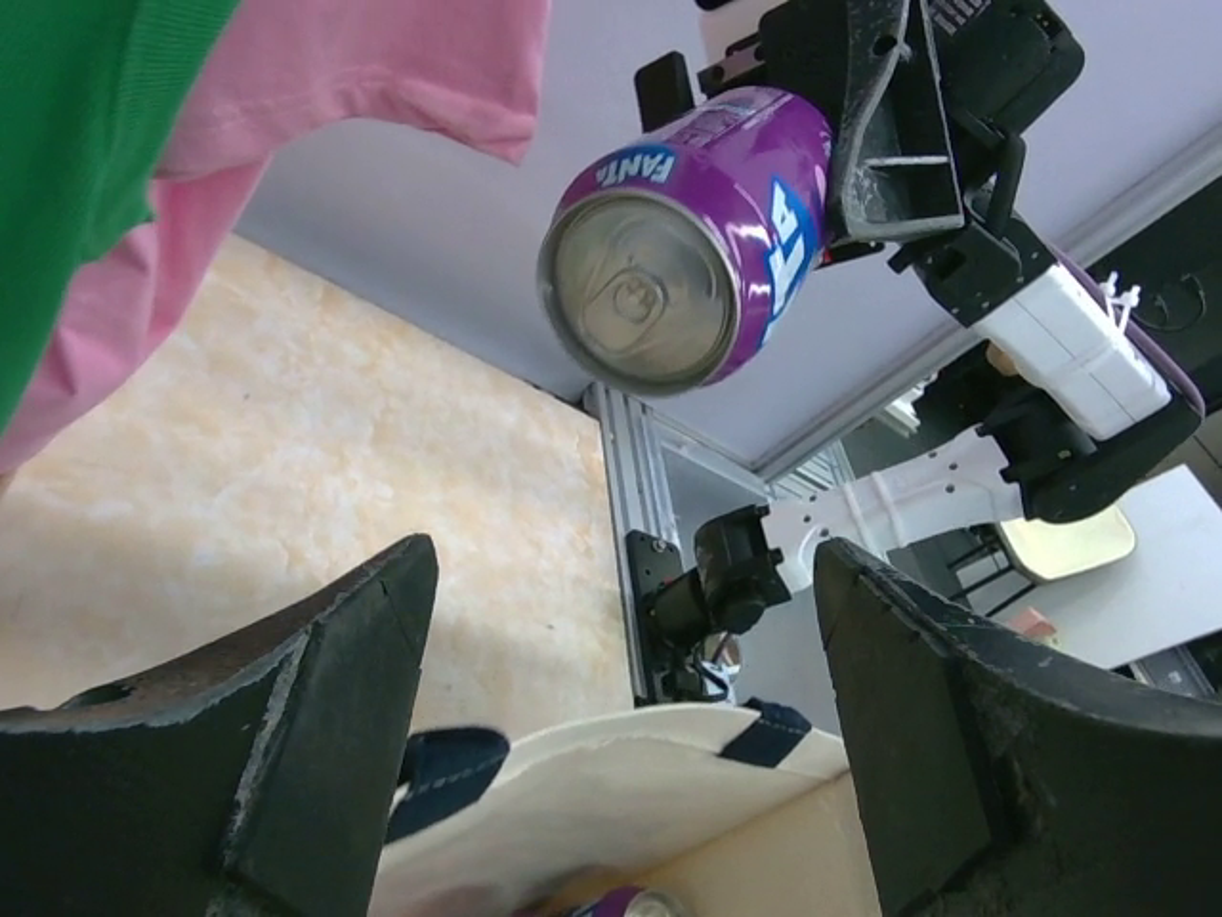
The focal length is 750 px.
| closer: the canvas bag or the purple aluminium can at (x=684, y=239) | the purple aluminium can |
| the purple aluminium can at (x=684, y=239) width estimate | 6 centimetres |
| the purple aluminium can at (x=684, y=239) distance from the canvas bag at (x=722, y=807) | 30 centimetres |
